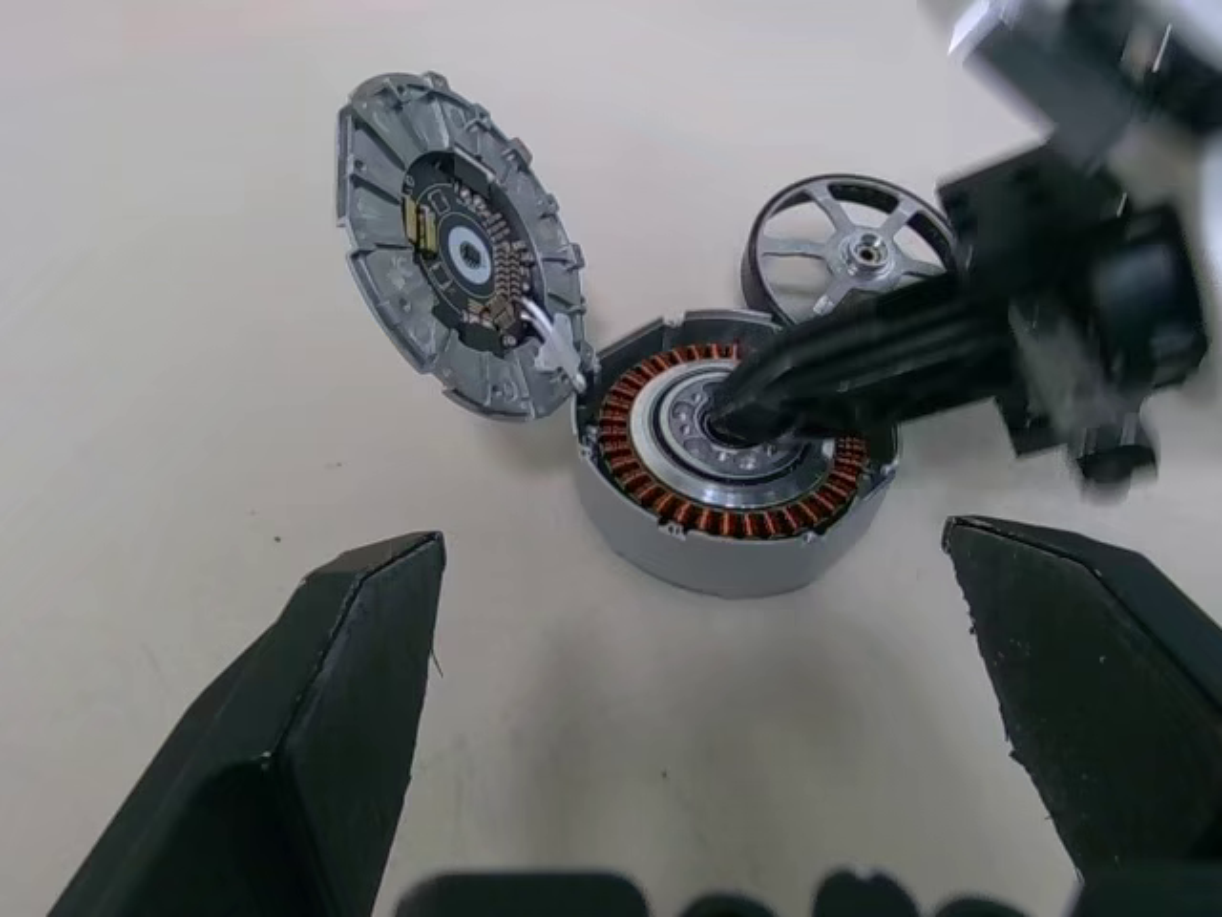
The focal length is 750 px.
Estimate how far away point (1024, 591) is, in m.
0.08
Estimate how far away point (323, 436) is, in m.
0.23
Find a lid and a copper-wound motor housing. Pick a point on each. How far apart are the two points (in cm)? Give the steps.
Lid: pixel (464, 258), depth ~ 18.9 cm
Copper-wound motor housing: pixel (715, 516), depth ~ 19.2 cm
Offset in the image plane ~ 9.2 cm
Depth offset = 19.2 - 18.9 = 0.3 cm
Straight-line distance = sqrt(offset in the image plane**2 + depth offset**2) = sqrt(9.2**2 + 0.3**2) = 9.2 cm
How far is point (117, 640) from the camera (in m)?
0.18
